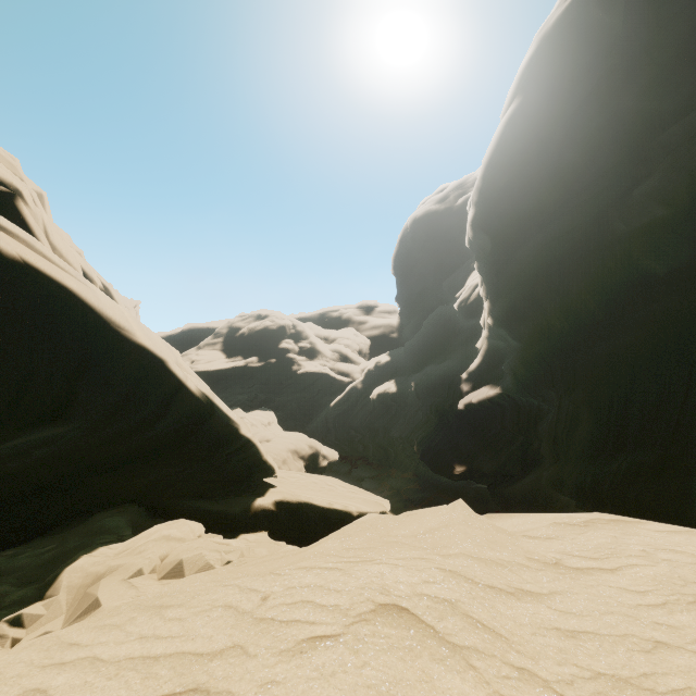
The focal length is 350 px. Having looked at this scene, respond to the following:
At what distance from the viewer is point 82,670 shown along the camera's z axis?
50.8 inches

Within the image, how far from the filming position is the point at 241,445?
35.6 feet

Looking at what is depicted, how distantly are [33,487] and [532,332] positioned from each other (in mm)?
25696

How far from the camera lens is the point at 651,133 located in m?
17.3

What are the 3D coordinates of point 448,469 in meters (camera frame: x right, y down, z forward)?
(9.25, 11.15, 32.00)

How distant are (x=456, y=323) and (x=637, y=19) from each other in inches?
1437

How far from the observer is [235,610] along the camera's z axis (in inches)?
62.0

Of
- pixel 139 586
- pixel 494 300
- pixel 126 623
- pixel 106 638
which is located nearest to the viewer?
pixel 106 638

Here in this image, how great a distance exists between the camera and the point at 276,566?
8.62 ft

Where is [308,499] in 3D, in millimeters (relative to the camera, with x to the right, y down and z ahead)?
(-1390, 5313, 12188)

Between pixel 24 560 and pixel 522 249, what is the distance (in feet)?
89.7

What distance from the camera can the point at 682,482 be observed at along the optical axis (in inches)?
510

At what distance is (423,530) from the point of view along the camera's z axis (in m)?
2.54

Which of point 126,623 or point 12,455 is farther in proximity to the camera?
point 12,455

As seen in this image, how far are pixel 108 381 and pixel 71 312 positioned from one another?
65.2 inches

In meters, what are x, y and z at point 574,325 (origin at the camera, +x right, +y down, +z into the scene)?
(13.59, -1.34, 20.86)

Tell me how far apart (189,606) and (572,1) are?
104ft

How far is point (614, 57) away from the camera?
17.6 meters

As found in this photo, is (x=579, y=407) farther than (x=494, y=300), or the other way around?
(x=494, y=300)

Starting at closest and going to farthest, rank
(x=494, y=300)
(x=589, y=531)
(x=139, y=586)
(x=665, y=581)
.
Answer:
(x=665, y=581) → (x=589, y=531) → (x=139, y=586) → (x=494, y=300)

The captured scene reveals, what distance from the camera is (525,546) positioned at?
2.50m

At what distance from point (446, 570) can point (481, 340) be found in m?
35.2

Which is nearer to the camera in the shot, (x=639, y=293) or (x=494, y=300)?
(x=639, y=293)
